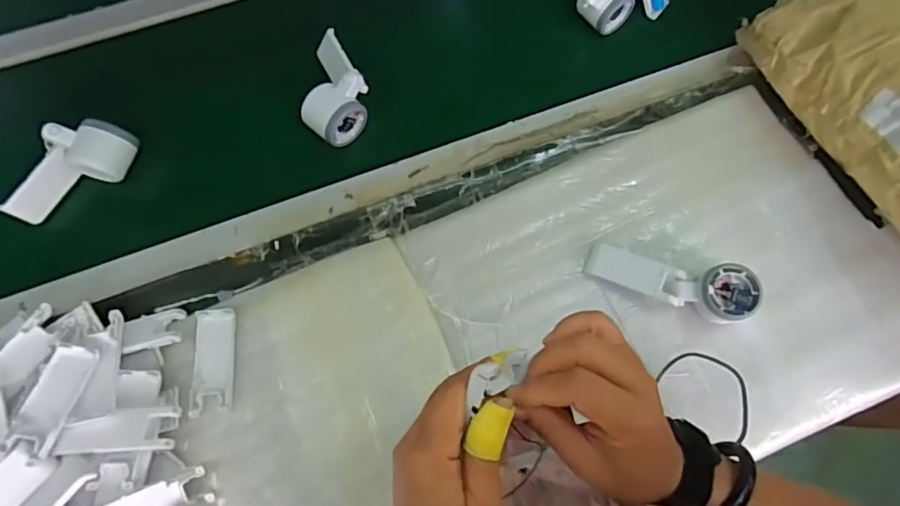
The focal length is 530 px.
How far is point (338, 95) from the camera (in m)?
0.610
